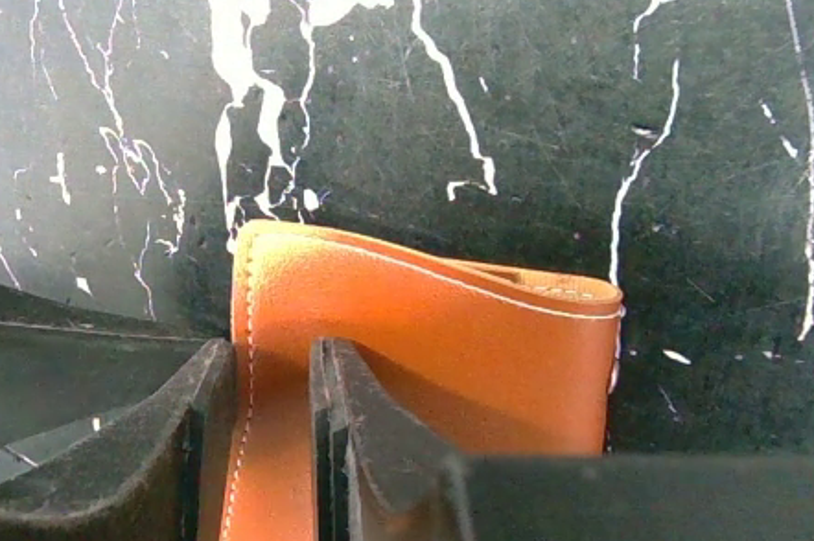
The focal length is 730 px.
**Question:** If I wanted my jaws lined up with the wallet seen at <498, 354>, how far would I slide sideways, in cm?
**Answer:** Right 4.1 centimetres

